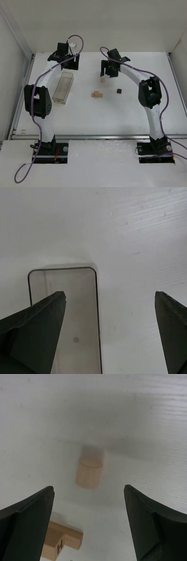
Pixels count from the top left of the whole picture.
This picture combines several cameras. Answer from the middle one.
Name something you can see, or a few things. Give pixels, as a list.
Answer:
- clear box (65, 322)

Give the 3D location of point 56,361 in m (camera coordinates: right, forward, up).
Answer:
(-0.056, 0.319, -0.122)

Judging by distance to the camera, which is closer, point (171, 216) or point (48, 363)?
point (48, 363)

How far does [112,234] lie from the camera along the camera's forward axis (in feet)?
0.928

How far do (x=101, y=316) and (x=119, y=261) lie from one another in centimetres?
8.5

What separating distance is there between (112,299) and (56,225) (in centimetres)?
13.0

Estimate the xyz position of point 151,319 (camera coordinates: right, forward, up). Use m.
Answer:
(0.088, 0.300, -0.059)

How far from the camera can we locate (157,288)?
0.292 m

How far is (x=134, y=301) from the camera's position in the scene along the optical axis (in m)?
0.297

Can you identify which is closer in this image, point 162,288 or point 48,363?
point 48,363

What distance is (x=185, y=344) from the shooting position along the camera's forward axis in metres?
0.080

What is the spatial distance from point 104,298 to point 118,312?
0.100ft

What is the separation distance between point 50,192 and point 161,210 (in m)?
0.154

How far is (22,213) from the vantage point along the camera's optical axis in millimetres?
286

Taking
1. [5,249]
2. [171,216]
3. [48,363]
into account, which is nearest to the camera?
[48,363]

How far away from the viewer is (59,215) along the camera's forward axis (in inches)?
11.14

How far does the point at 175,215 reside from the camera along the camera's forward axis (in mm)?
273

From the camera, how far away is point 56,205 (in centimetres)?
28.1
